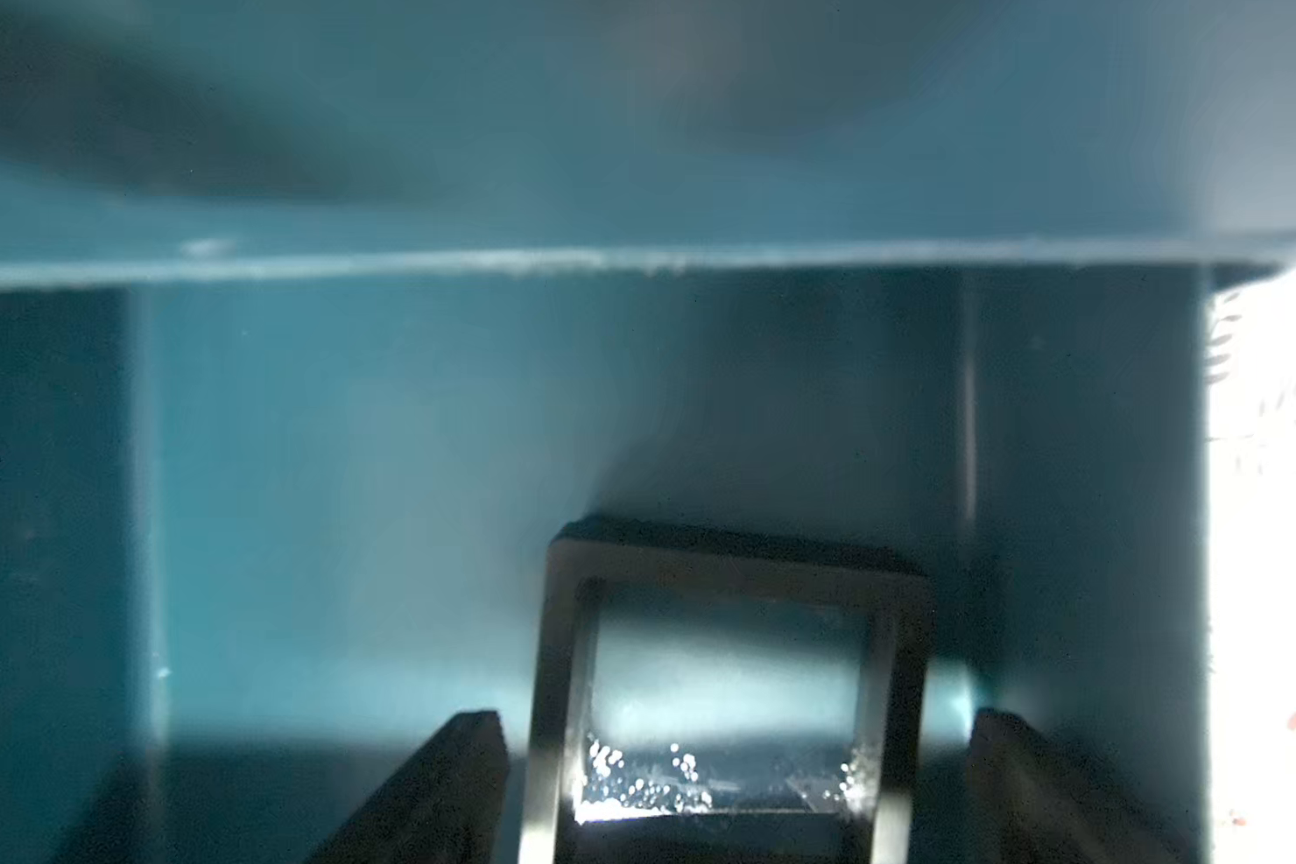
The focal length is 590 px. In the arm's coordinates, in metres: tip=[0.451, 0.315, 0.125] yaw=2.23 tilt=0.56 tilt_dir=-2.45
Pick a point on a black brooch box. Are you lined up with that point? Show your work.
Black brooch box: pixel (724, 701)
Going straight down, the gripper lands at: (740, 687)
Offset right in the picture ≈ -0.002 m
Offset up in the picture ≈ -0.003 m
Picture right, in the arm's axes = (cos(yaw), sin(yaw)) = (cos(2.23), sin(2.23)) = (-0.612, 0.790)
Picture up, in the arm's axes = (-sin(yaw), cos(yaw)) = (-0.790, -0.612)
Move = offset right * picture right + offset up * picture up = -0.002 * (-0.612, 0.790) + (-0.003) * (-0.790, -0.612) = (0.004, 0.000) m
Goal = tip + move = (0.451, 0.315) + (0.004, 0.000) = (0.455, 0.315) m
Distance to move = sqrt(0.004^2 + 0.000^2) = 0.004 m
Lined up (within 0.02 m)? 0.004 < 0.02, so yes
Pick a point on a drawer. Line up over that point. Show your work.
Drawer: pixel (356, 494)
Going straight down, the gripper lands at: (740, 687)
Offset right in the picture ≈ -0.081 m
Offset up in the picture ≈ 0.037 m
Picture right, in the arm's axes = (cos(yaw), sin(yaw)) = (cos(2.23), sin(2.23)) = (-0.612, 0.790)
Picture up, in the arm's axes = (-sin(yaw), cos(yaw)) = (-0.790, -0.612)
Move = offset right * picture right + offset up * picture up = -0.081 * (-0.612, 0.790) + 0.037 * (-0.790, -0.612) = (0.020, -0.087) m
Goal = tip + move = (0.451, 0.315) + (0.020, -0.087) = (0.471, 0.228) m
Distance to move = sqrt(0.020^2 + (-0.087)^2) = 0.089 m
Lined up before the move (within 0.02 m)? 0.089 >= 0.02, so no
